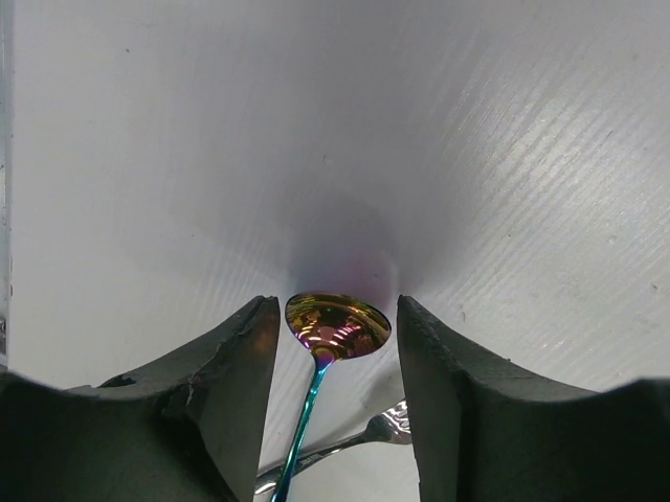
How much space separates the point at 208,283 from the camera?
16.8cm

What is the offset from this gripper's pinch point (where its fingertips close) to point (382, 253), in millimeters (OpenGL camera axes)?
(17, 19, 3)

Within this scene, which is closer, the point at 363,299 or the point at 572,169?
the point at 572,169

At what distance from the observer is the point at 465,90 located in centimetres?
11.5

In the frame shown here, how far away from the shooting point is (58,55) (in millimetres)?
130

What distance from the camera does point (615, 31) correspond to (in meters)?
0.102

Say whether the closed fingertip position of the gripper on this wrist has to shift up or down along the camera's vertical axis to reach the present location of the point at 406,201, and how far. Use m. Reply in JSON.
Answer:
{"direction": "up", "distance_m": 0.036}

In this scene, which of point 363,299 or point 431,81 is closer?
point 431,81

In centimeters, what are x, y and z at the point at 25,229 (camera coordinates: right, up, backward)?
(-13.1, 1.1, -17.1)

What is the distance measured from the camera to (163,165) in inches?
5.67

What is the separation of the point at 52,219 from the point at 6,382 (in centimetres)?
16.0

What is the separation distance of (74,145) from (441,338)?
0.463 ft

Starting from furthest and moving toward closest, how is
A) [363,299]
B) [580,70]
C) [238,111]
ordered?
[363,299] → [238,111] → [580,70]

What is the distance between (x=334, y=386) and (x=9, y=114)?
165 mm

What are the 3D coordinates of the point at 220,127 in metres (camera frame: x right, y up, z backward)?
(-0.037, 0.042, -0.133)

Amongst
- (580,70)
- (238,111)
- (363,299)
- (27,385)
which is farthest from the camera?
(363,299)

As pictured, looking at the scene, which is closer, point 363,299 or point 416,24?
point 416,24

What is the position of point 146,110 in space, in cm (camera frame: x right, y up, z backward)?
(-6.3, 4.8, -13.4)

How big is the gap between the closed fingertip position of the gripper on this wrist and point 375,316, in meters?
0.020

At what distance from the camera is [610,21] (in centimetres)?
10.1

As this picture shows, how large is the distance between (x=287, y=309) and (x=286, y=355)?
46 millimetres

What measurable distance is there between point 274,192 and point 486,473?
106mm

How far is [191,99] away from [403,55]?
0.221ft

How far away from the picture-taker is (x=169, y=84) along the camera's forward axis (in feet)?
0.422

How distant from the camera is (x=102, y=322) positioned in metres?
0.193

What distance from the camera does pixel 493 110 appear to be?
11.6cm

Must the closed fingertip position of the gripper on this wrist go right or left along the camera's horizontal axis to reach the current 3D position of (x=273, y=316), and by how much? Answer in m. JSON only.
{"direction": "left", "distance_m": 0.021}
